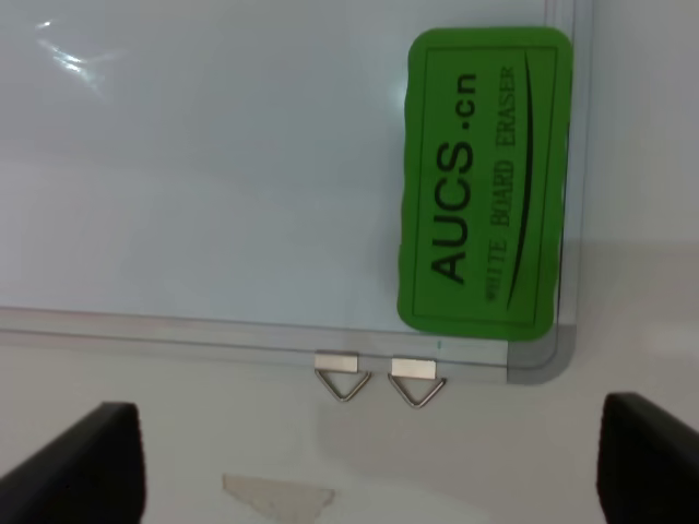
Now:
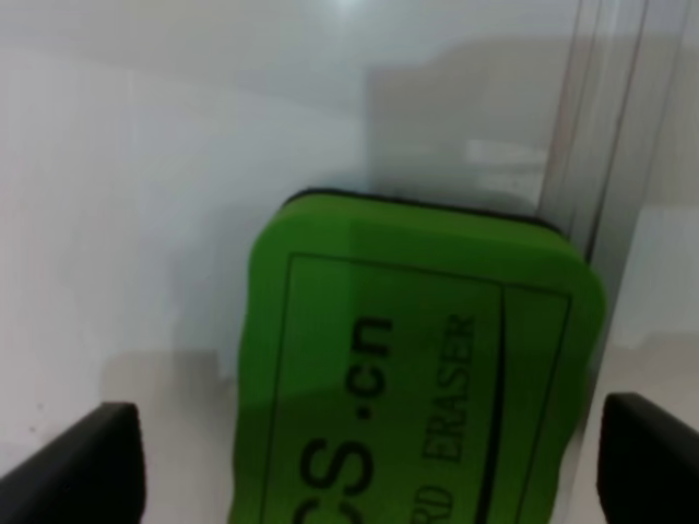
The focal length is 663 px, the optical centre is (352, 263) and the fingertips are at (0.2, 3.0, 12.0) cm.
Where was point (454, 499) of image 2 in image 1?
[514, 166]
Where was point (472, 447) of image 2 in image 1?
[519, 135]
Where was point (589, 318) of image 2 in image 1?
[566, 57]
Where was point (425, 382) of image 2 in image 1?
[493, 104]
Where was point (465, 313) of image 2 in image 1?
[509, 65]
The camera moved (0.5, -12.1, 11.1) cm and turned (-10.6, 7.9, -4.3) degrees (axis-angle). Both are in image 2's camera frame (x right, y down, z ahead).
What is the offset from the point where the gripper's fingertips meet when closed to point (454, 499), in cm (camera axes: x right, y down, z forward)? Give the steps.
Same point in image 1: (514, 166)
Lens distortion: small
Corrected for the turn = (514, 166) rotated by (10.6, -7.9, 4.3) degrees = (436, 49)
Shift in y = 49 - 499 = -450 px
Pixels from centre = 49 - 263 = -214 px
Depth = (focal length * move down - pixels from centre * move ahead) / shift = (663 * (-12.1) - (-214) * 11.1) / (-450) = (-8022.3 - (-2375.4)) / (-450) = -5646.9 / (-450) = 12.5 cm
Right of the camera = (x - centre x) * depth / focal length = (454 - 352) * 12.5 / 663 = 1.9 cm
Down from the camera = (y - centre y) * depth / focal length = (499 - 263) * 12.5 / 663 = 4.4 cm
From the fingertips = (right, down, depth) - fingertips = (1.9, 4.4, 12.5) - (0.2, 3.0, 12.0) = (1.7, 1.4, 0.5) cm
Between the fingers? maybe
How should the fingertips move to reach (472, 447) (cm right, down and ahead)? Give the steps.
Same point in image 1: (519, 135)
Lens distortion: small
Corrected for the turn = (519, 135) rotated by (10.6, -7.9, 4.3) degrees = (444, 17)
Shift in y = 17 - 447 = -430 px
Pixels from centre = 17 - 263 = -246 px
Depth = (focal length * move down - pixels from centre * move ahead) / shift = (663 * (-12.1) - (-246) * 11.1) / (-430) = (-8022.3 - (-2730.6)) / (-430) = -5291.7 / (-430) = 12.3 cm
Right of the camera = (x - centre x) * depth / focal length = (472 - 352) * 12.3 / 663 = 2.2 cm
Down from the camera = (y - centre y) * depth / focal length = (447 - 263) * 12.3 / 663 = 3.4 cm
From the fingertips = (right, down, depth) - fingertips = (2.2, 3.4, 12.3) - (0.2, 3.0, 12.0) = (2.0, 0.4, 0.3) cm
Between the fingers? yes
